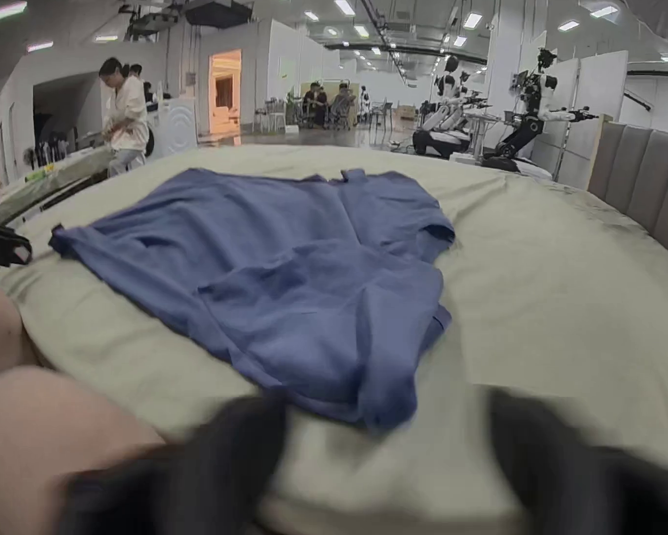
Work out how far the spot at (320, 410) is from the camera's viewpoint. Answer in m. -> 0.156 m
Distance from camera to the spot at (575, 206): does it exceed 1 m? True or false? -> false
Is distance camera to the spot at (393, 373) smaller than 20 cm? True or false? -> true
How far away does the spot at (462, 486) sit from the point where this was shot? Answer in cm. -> 10.8 cm
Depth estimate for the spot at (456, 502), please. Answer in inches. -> 4.0 in
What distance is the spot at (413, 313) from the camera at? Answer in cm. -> 19.2 cm
